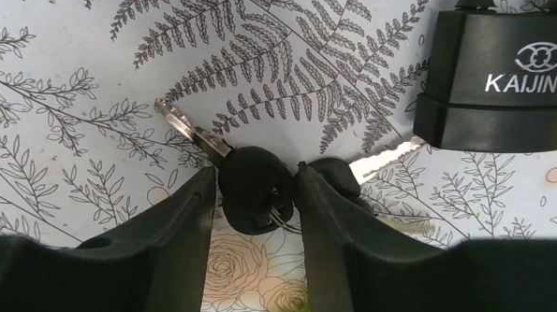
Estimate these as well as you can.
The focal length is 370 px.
If you stuck a marker halfway between the padlock near (x=489, y=99) and the small key near (x=254, y=178), which side of the marker would the small key near (x=254, y=178) be on, right or left?
=> left
If the padlock near (x=489, y=99) and the small key near (x=254, y=178) were packed in a box in reverse order from how the photo shows them, which side would the padlock near (x=489, y=99) be on, left or right?
=> left
